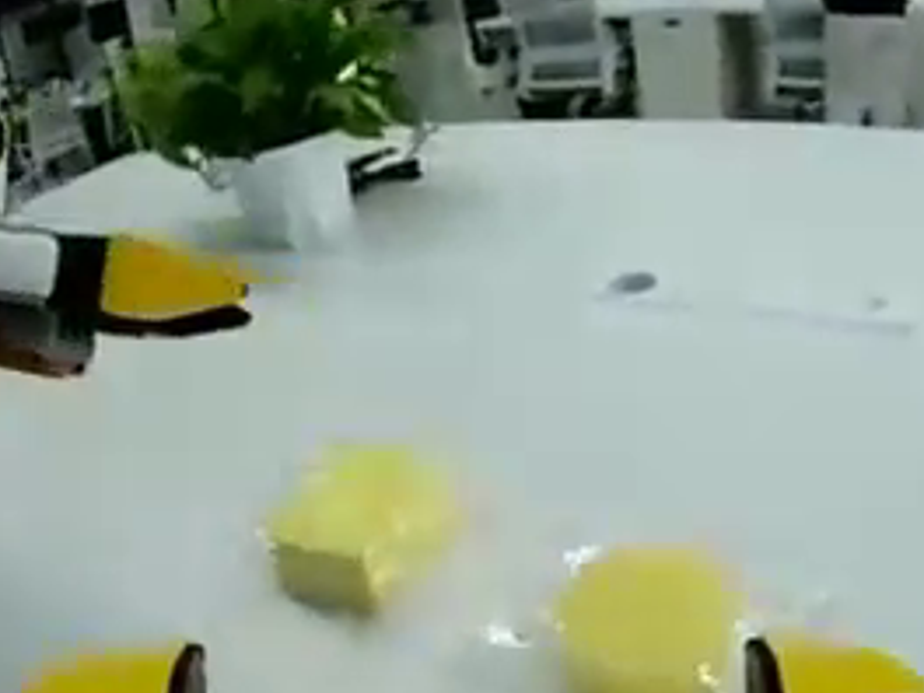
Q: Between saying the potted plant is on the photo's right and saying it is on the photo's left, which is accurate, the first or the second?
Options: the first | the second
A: the second
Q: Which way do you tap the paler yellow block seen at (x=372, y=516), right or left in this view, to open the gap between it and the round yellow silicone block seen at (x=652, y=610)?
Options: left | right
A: left
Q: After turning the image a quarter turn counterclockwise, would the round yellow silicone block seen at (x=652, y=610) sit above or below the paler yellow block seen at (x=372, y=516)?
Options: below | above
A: above
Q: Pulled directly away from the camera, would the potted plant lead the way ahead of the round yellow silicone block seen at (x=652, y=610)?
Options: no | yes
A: yes
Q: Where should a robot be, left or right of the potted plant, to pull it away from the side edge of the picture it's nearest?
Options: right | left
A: right
